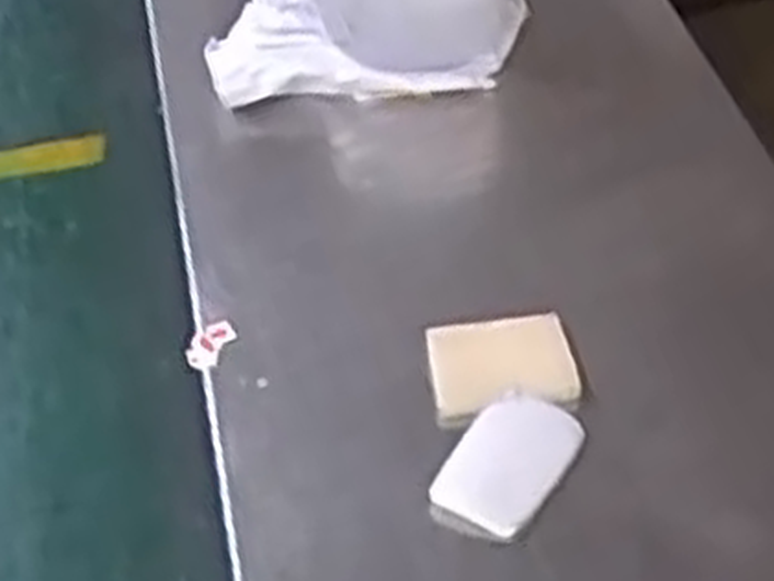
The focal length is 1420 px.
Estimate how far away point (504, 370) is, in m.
0.542
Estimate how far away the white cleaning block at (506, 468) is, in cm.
51.1
